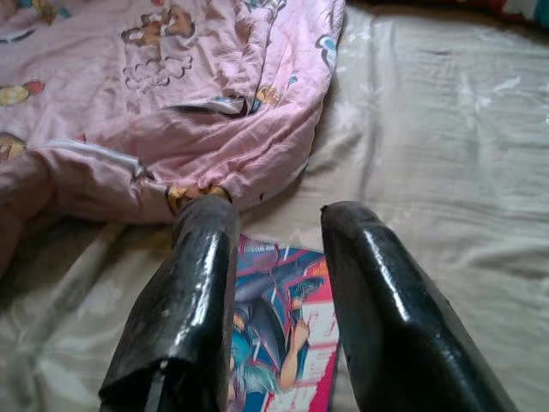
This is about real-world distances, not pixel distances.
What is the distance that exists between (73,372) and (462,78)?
0.750 metres

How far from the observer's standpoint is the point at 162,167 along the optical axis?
1.471 feet

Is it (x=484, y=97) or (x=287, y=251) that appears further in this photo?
(x=484, y=97)

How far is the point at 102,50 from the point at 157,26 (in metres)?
0.152

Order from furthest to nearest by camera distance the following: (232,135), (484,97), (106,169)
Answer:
(484,97)
(232,135)
(106,169)

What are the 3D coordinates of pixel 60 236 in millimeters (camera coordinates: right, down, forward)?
(-251, 41, 406)

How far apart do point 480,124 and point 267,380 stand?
0.517 m

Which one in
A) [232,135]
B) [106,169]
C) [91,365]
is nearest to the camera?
[91,365]

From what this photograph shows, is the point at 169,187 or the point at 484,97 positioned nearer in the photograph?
the point at 169,187

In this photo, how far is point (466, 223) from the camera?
0.423m

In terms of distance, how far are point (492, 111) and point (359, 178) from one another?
29.8 cm

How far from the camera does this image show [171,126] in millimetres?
470

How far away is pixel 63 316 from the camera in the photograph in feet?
1.152

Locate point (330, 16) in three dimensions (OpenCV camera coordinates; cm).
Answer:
(12.8, -40.0, 73.3)

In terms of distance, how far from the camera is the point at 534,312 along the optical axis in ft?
1.123

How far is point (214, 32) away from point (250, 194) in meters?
0.515

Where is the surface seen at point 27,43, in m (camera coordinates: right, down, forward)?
(-0.516, -0.336, 0.723)

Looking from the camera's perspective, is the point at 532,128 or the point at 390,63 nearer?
the point at 532,128

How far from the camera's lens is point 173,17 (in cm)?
83.3

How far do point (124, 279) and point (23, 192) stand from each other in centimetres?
13.7

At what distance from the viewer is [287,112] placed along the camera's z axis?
1.633ft

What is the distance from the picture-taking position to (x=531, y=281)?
0.366 meters

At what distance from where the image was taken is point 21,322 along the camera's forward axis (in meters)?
0.348
